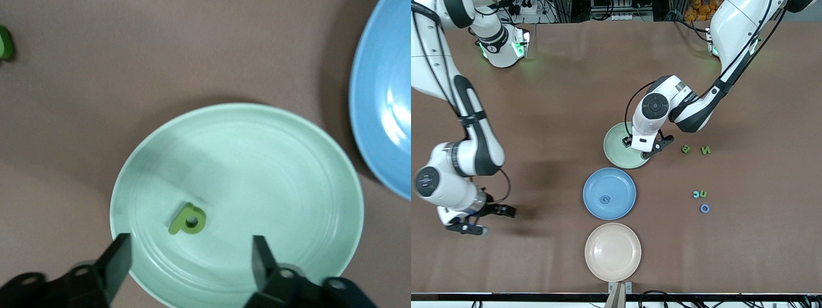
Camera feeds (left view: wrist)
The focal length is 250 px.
Operator: How far from the camera would you say the pale green plate at (307, 167) is? Reply in plain English.
Robot: About 196 millimetres.
Operator: Depth of the spot at (164, 140) from the viewer? Reply in plain English.
Robot: It's roughly 185 millimetres from the lens.
Operator: How far is the spot at (27, 153) from me, looking through this camera? Reply in plain English.
Robot: 208 millimetres, roughly.
Operator: At what distance from the camera does the spot at (65, 43) appear? Reply in plain English.
Robot: About 180 millimetres from the camera.
Operator: Depth to the spot at (200, 90), please. Reply in plain English.
Robot: It's about 188 millimetres away.
Operator: Straight-line distance, the spot at (65, 43) to the pale green plate at (307, 167)? Reply in plain English.
Robot: I'd say 205 millimetres.
Operator: Estimate depth: the spot at (199, 166). Reply in plain English.
Robot: About 201 millimetres from the camera.
Operator: Let me know the depth of the spot at (125, 56). Reply in plain English.
Robot: Maybe 182 millimetres.
